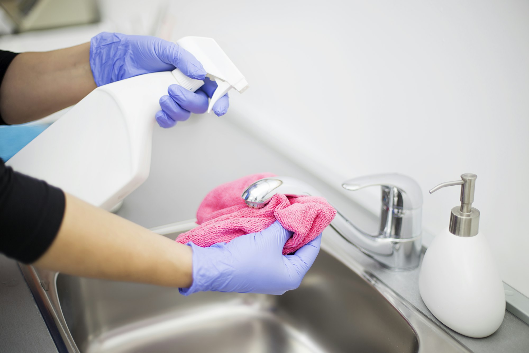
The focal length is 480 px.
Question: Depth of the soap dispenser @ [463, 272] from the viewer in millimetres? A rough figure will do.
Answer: 480

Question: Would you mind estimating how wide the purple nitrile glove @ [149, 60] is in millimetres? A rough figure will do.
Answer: 107

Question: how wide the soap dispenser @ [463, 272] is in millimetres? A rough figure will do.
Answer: 79

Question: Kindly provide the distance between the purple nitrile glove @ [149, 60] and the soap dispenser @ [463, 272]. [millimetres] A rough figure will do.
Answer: 465

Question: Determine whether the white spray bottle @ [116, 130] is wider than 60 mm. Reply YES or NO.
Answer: YES.

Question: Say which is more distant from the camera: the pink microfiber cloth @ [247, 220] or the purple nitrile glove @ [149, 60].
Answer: purple nitrile glove

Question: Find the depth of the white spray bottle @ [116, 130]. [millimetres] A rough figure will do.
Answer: 545

